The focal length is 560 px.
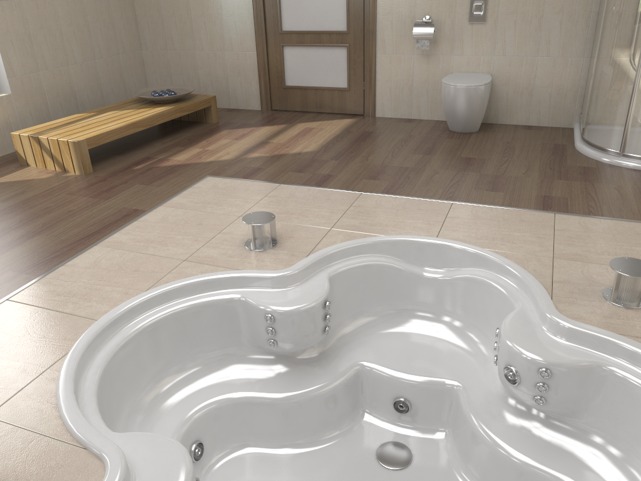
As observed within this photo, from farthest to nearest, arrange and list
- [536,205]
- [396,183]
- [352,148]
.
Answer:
[352,148] > [396,183] > [536,205]

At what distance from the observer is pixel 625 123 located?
10.7 ft

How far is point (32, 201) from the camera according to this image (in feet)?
10.3

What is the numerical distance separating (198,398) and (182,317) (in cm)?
33

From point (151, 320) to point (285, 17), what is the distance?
3312 mm

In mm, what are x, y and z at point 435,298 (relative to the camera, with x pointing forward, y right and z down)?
(2534, 527, 264)

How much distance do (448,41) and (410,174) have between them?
4.79ft

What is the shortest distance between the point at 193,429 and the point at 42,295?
80cm

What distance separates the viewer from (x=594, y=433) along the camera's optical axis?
74.1 inches

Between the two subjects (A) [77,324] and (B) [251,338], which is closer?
(A) [77,324]

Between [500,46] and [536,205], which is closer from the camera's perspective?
[536,205]

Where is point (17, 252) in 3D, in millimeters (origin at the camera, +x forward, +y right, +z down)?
(2561, -1397, 56)

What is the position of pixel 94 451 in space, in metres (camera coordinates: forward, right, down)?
(1.45, -0.59, 0.55)

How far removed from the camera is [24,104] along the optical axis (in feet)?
13.5

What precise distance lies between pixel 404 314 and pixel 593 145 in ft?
6.19

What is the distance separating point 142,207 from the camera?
3008 mm

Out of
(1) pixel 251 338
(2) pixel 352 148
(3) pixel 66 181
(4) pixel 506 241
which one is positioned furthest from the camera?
(2) pixel 352 148

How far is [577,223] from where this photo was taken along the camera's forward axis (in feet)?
8.63

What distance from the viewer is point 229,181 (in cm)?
334

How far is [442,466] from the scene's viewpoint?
2173 mm

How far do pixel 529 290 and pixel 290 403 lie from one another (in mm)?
1031

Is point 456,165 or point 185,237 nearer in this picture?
point 185,237

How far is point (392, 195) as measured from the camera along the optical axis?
9.94ft
